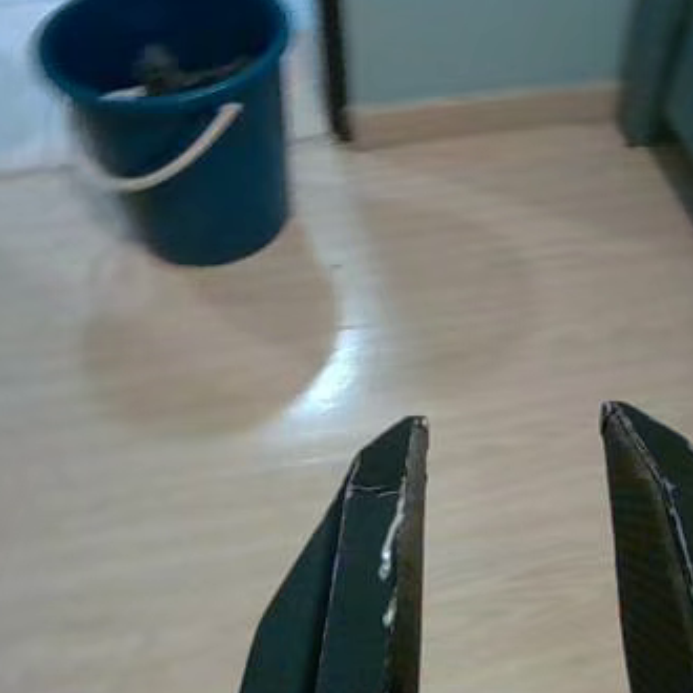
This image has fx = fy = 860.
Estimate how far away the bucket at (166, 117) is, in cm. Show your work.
True span ≈ 21.6 cm
Edges: (76, 117), (282, 117)
Apparent span = 282 - 76 = 206 px
Depth = focal length * true span / apparent span = 860 * 21.6 / 206 = 90.2 cm
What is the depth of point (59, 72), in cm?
92.6
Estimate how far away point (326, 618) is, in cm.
7.4
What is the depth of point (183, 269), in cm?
107.0
